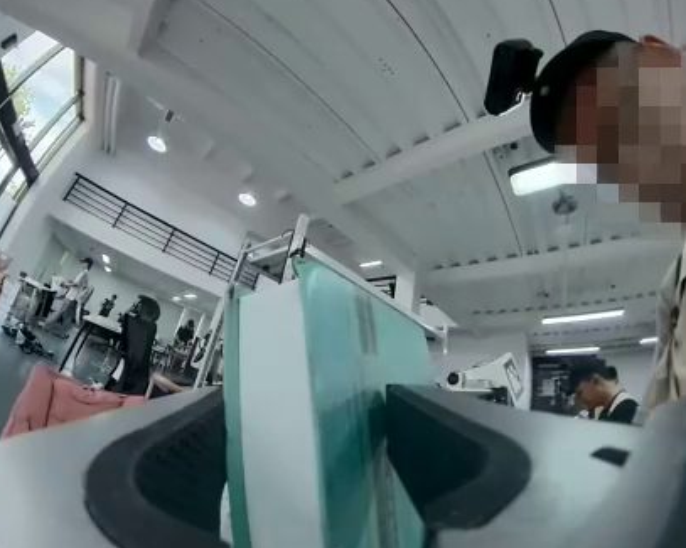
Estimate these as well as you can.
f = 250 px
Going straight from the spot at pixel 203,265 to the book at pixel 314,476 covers 7.41 m.
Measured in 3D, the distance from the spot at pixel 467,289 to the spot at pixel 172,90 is 4.29 m.
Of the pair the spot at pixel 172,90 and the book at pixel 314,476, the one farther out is the spot at pixel 172,90.
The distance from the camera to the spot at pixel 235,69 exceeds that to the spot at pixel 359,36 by 0.24 m.
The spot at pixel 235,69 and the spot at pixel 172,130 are 4.66 m apart.
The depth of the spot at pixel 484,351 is 4.89 m.
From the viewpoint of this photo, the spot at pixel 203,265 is 6.39 m away.
